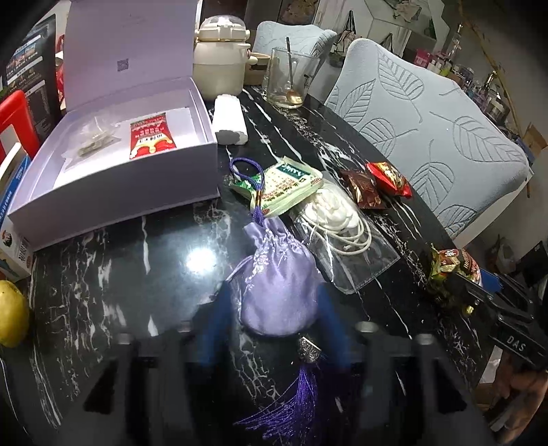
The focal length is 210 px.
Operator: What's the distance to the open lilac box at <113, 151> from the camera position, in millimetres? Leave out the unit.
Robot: 195
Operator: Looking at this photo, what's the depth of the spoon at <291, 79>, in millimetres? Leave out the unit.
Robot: 284
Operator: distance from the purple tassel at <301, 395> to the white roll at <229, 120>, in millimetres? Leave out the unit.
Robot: 284
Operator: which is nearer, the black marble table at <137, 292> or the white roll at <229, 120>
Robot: black marble table
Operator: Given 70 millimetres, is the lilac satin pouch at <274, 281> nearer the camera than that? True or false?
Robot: false
